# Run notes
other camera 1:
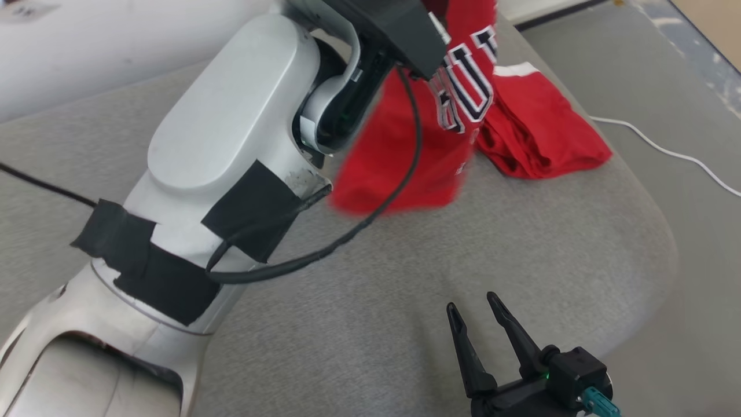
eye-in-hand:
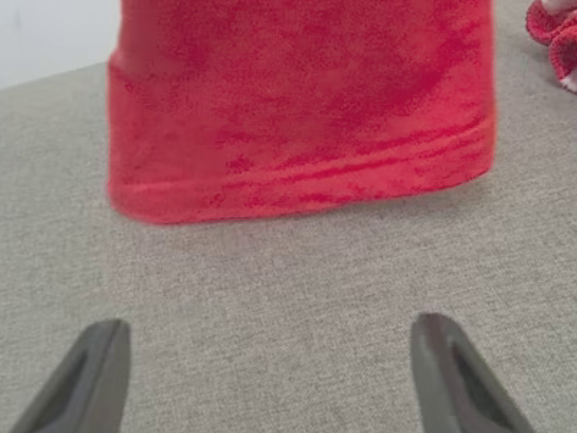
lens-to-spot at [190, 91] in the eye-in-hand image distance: 9.4 inches
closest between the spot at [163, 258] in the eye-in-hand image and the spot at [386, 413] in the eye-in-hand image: the spot at [386, 413] in the eye-in-hand image
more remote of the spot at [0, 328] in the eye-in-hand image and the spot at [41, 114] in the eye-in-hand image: the spot at [41, 114] in the eye-in-hand image
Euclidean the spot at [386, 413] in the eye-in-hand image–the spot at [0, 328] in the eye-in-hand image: 5.2 inches
